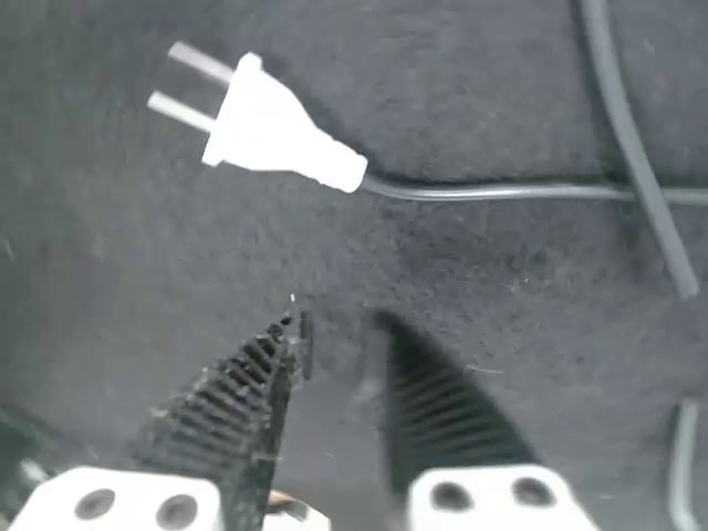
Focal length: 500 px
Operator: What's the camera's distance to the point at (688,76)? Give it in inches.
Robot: 4.5
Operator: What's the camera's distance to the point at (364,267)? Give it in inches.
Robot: 6.3
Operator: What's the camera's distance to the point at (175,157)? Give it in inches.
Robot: 5.6
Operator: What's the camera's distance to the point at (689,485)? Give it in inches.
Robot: 8.5
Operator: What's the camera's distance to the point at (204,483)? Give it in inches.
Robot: 3.0
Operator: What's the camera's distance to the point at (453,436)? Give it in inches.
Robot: 3.5
